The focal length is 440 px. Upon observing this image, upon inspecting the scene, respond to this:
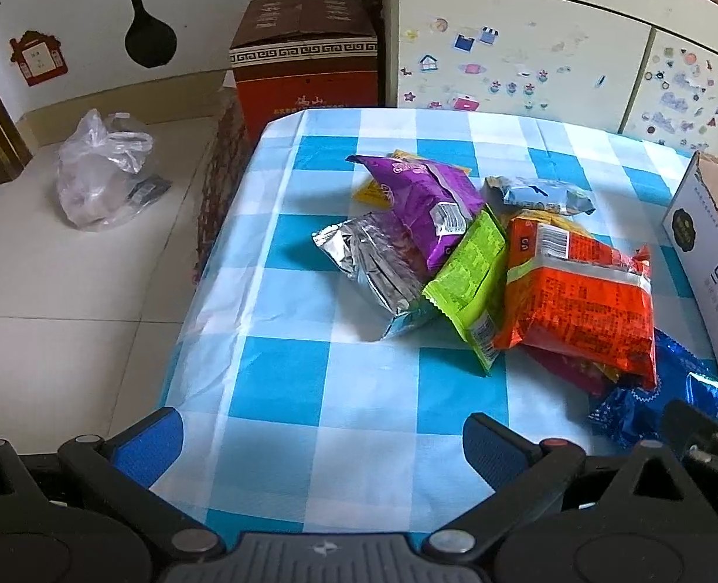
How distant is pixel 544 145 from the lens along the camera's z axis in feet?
1.285

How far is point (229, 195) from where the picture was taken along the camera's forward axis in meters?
0.722

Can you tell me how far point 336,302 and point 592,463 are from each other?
0.215 metres

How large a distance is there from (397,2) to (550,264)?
280 millimetres

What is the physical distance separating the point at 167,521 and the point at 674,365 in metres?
0.253

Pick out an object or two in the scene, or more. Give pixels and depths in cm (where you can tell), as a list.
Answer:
- clear plastic bag (102, 174)
- blue-checked tablecloth (313, 379): 25.3 cm
- red-brown carton (305, 51): 53.7 cm

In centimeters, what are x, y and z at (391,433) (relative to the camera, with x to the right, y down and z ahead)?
(1.9, 7.8, 23.3)

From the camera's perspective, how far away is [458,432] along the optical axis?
232 millimetres

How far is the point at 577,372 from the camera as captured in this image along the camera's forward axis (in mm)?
241

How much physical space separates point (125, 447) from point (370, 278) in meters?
0.190

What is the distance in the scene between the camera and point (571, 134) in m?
0.406

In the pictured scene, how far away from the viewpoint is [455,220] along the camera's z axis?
0.843ft

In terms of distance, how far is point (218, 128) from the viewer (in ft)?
2.761

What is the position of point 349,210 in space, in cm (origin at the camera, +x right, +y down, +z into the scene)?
(-0.7, -6.3, 33.7)

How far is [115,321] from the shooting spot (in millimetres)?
610

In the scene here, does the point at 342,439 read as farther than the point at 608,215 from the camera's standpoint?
No

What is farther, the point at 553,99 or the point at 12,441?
the point at 12,441

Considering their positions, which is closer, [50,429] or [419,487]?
[419,487]
